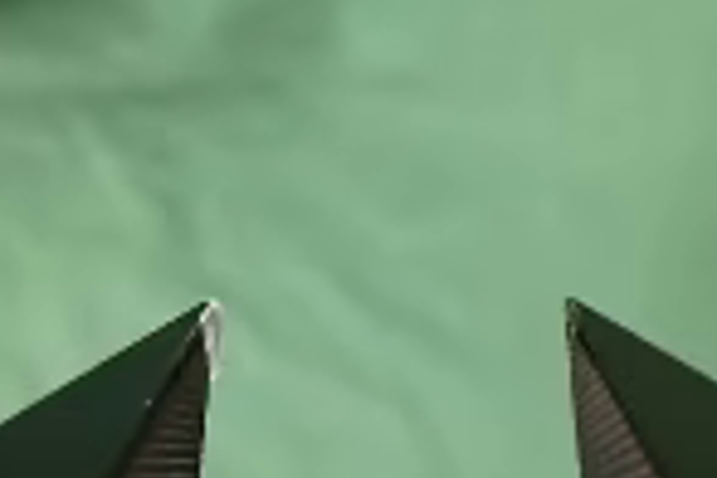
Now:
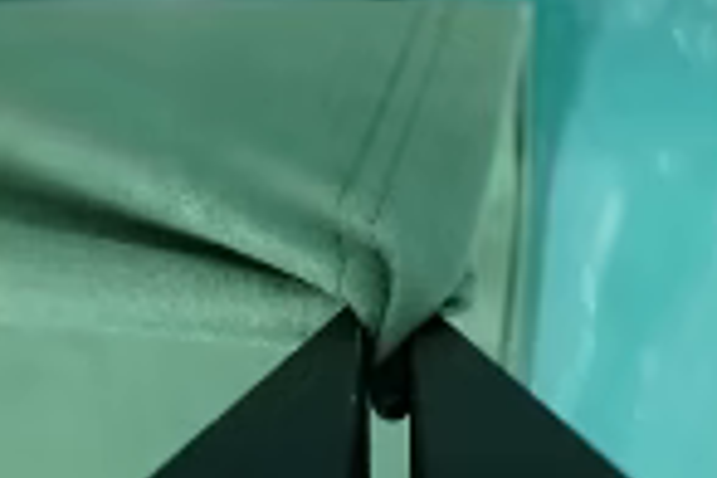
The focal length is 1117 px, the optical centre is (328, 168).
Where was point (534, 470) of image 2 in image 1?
on the gripper
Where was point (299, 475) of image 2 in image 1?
on the gripper
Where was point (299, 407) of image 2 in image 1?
on the gripper
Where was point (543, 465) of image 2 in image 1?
on the gripper
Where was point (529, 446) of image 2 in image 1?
on the gripper
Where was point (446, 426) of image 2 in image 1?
on the gripper
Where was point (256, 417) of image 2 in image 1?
on the gripper
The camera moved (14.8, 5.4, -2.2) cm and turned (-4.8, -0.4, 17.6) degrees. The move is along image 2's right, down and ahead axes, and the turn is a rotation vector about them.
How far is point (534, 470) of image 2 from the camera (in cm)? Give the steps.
Same point in image 1: it moves with the camera, so can't triangulate
Depth ≈ 11.4 cm
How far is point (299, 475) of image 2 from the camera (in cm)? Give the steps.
Same point in image 1: it moves with the camera, so can't triangulate
Depth ≈ 11.1 cm
